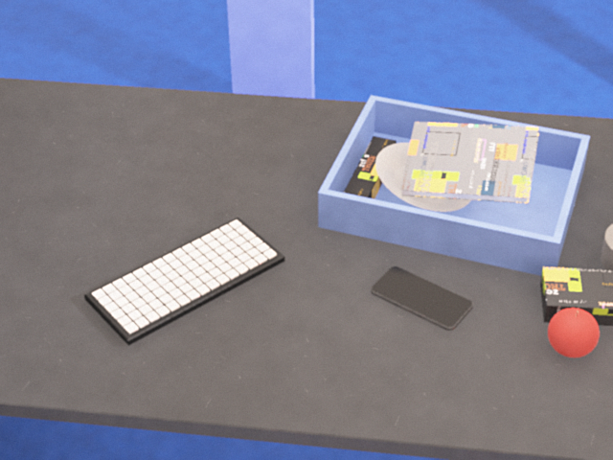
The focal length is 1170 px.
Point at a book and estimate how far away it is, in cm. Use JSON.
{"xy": [470, 162], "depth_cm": 196.7}
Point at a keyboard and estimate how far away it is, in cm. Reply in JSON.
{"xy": [183, 280], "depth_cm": 186.6}
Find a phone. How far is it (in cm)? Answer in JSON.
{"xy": [421, 298], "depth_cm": 184.1}
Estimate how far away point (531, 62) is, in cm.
375.9
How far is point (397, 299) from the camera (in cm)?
184.0
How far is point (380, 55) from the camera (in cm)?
380.3
